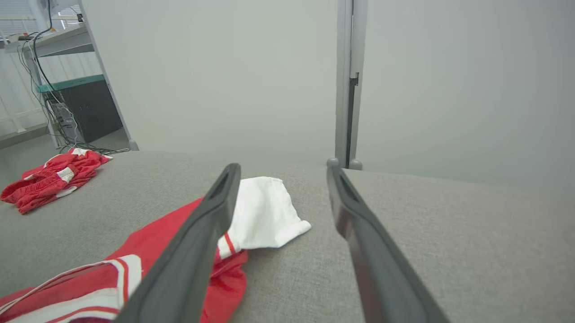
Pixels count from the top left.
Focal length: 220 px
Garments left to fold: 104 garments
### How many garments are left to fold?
104 garments

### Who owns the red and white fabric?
I can't tell from the photo who owns it.

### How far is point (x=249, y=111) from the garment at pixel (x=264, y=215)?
~55.0 cm

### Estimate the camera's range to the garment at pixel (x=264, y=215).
~23.7 cm

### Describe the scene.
Two gripper fingers point toward a grey surface with red and white fabric items lying on it. Pale panels stand behind the surface. A desk with dangling cables is visible at the upper left.

